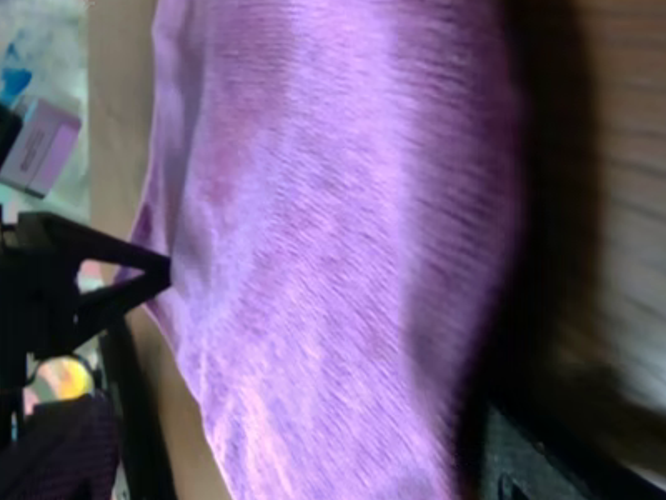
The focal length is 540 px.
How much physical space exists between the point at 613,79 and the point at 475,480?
0.070 metres

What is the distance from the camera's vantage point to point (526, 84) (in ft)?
0.293

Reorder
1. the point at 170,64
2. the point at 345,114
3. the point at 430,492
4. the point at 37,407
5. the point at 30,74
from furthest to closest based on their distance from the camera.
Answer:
the point at 30,74, the point at 37,407, the point at 170,64, the point at 345,114, the point at 430,492

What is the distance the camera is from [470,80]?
8.9 centimetres

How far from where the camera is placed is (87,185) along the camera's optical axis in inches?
44.21

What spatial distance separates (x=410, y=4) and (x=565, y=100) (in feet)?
0.109

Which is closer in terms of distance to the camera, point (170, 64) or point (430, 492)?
point (430, 492)

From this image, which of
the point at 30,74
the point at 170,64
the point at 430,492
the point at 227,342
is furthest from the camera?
the point at 30,74

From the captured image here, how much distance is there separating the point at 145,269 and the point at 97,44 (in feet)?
1.625

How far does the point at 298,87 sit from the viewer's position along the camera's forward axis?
14.9cm

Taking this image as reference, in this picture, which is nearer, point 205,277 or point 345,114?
point 345,114

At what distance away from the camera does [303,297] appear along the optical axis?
0.154 metres

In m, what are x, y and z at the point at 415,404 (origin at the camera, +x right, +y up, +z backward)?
(0.016, -0.030, -0.108)

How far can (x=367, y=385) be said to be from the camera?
12.8 centimetres

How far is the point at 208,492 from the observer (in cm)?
28.0

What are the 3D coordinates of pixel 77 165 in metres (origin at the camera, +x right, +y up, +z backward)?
(-0.545, 0.179, -1.101)

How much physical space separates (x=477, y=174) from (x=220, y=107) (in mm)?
130

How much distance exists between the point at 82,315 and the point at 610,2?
0.269 meters

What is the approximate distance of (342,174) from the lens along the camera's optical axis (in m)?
0.133

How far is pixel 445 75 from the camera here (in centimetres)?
9.2

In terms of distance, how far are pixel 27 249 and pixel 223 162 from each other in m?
0.107

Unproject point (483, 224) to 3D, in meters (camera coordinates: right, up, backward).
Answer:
(0.024, 0.004, -0.090)

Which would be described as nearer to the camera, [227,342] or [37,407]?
[227,342]
